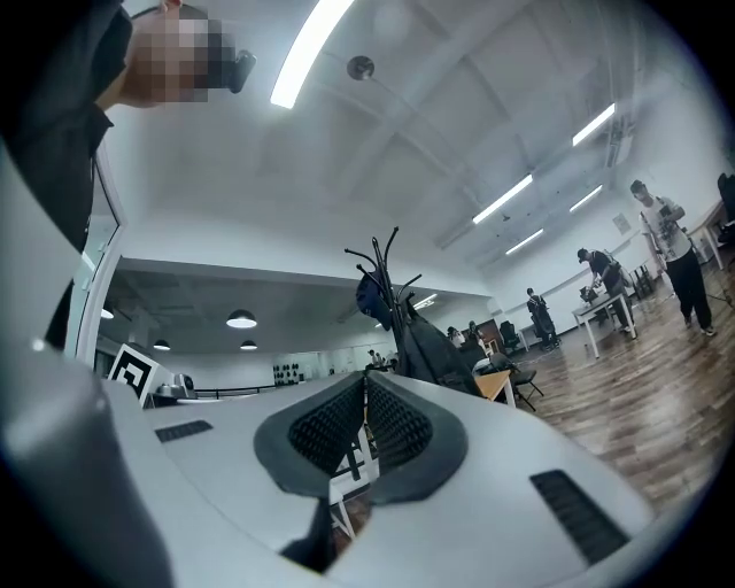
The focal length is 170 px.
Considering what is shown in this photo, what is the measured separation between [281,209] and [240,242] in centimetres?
75.9

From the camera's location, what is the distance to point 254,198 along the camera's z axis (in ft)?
6.03

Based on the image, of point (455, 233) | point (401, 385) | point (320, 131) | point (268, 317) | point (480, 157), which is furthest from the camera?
point (268, 317)

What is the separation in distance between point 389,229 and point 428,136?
1.69 metres

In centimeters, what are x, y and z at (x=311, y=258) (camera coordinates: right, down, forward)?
(-67.0, -34.1, 195.9)

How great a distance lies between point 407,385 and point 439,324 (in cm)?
701.0

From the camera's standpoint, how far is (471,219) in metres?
3.48

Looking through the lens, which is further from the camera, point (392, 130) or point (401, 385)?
point (392, 130)

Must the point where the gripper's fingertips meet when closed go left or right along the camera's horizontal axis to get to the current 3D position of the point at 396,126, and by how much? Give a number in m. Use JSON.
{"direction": "right", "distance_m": 0.373}

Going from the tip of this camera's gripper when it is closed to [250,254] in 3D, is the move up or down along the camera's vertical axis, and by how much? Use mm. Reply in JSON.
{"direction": "up", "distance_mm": 397}

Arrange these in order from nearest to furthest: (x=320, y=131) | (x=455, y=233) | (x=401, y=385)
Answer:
(x=401, y=385) < (x=320, y=131) < (x=455, y=233)

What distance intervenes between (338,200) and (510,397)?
332.5cm

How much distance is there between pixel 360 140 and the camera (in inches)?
76.16

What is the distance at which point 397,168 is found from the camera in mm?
2398

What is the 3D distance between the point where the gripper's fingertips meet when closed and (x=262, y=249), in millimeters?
1969

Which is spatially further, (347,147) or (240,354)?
(240,354)

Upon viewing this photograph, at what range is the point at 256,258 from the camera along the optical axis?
5.163 feet

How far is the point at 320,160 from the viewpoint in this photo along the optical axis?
204.6 centimetres

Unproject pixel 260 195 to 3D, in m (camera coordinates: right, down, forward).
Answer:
(-1.421, -1.203, 1.896)

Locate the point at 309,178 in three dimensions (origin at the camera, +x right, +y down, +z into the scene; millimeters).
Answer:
(-882, -1617, 2250)

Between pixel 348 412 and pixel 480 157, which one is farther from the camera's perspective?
pixel 480 157

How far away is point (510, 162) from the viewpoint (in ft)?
7.58

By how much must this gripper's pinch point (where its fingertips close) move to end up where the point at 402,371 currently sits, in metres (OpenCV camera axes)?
(0.118, 0.227, 0.441)

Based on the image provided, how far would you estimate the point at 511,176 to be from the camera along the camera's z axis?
2.57m

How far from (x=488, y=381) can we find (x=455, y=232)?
353.4cm

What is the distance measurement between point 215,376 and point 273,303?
3358 mm

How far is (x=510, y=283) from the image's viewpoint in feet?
15.46
